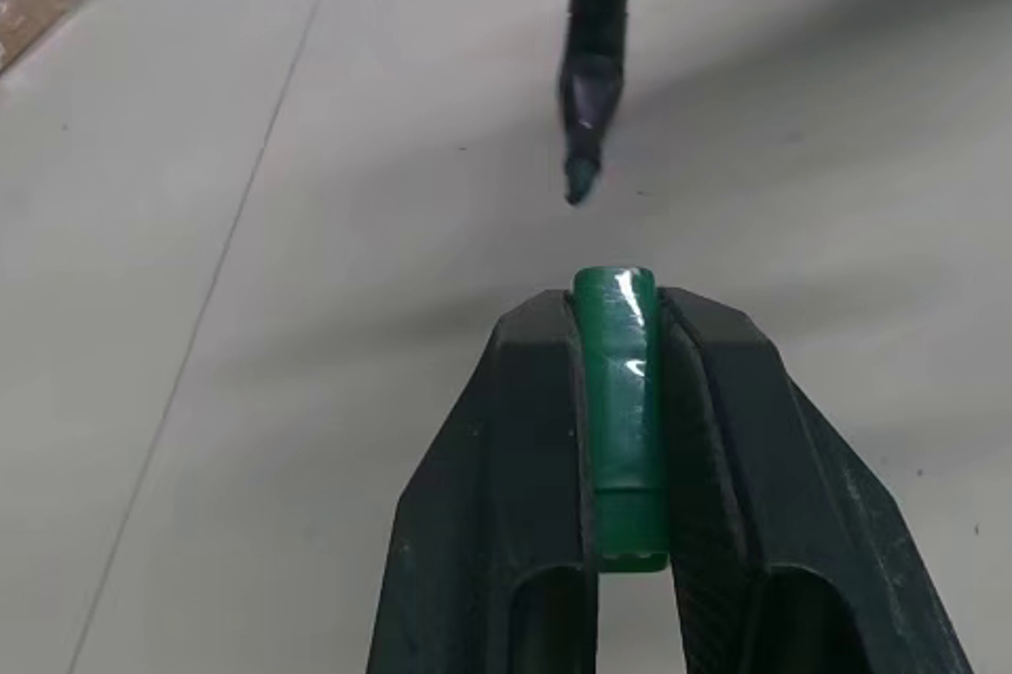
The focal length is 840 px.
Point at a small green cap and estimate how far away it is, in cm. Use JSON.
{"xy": [620, 400], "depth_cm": 8.7}
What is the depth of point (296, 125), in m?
0.356
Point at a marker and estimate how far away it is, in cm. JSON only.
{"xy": [592, 17], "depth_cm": 13.2}
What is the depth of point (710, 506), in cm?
6.8
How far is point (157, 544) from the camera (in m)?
0.235
